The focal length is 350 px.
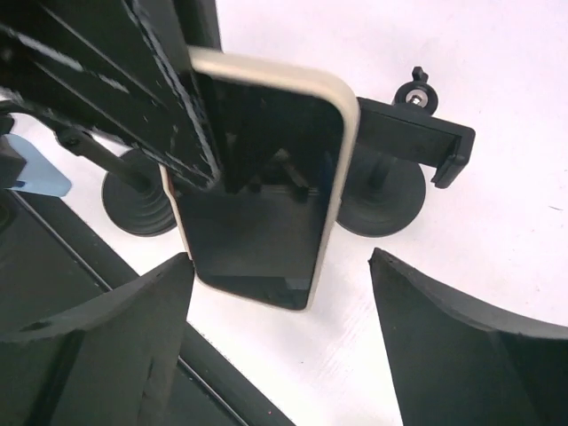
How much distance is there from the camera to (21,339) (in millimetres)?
63

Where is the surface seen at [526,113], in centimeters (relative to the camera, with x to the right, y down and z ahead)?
(27.6, -11.9, 39.1)

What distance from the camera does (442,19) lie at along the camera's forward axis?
0.430 meters

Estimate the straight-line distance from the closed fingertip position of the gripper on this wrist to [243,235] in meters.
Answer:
0.029

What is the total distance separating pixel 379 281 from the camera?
137 millimetres

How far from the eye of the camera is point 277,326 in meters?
0.362

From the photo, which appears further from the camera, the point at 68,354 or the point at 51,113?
the point at 51,113

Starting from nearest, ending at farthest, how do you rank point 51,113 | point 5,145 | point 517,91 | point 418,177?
1. point 51,113
2. point 5,145
3. point 418,177
4. point 517,91

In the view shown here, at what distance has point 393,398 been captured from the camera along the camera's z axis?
1.101 ft

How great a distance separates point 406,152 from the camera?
0.213 meters

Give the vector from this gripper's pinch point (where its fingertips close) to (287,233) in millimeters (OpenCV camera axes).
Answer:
(3, -10, 13)

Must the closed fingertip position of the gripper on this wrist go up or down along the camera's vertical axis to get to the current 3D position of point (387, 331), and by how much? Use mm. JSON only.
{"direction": "down", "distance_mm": 24}

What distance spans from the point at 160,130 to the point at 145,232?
302 millimetres

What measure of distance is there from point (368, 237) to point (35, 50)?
32.7 cm

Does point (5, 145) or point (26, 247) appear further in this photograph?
point (26, 247)

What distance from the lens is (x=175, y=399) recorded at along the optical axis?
350 millimetres

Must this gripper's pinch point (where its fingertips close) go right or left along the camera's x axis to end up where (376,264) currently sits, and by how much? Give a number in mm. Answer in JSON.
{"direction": "right", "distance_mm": 39}

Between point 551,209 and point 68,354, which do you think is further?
point 551,209

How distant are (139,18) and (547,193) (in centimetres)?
42.6

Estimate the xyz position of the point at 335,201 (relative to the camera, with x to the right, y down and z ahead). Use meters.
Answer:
(0.020, -0.007, 0.136)

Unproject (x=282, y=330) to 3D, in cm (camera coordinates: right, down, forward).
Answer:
(-0.3, 11.8, 36.0)

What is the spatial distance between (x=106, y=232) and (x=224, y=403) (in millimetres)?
233

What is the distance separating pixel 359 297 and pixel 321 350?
0.066m

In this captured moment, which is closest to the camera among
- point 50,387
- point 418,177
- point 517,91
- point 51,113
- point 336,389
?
point 50,387

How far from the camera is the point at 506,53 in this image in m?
0.411

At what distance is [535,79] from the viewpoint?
0.400 m
